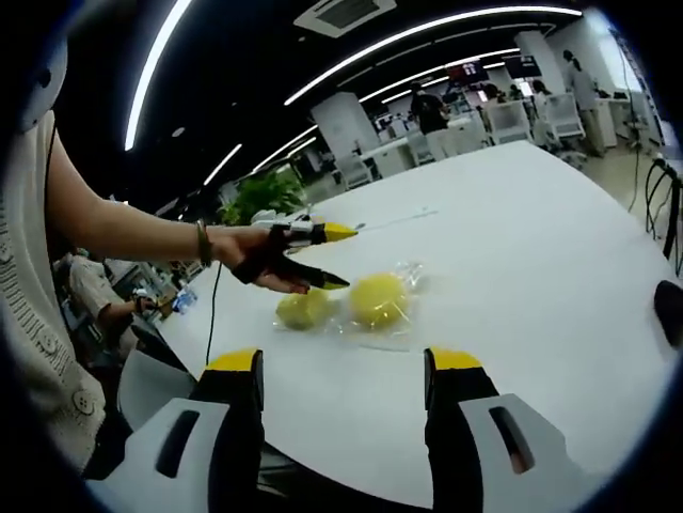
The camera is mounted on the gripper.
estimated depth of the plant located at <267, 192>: 89.3 cm
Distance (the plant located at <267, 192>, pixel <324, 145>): 491.8 cm
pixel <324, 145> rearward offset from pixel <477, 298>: 490.6 cm
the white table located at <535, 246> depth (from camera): 26.2 cm
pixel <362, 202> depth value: 96.5 cm
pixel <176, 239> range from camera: 27.2 cm
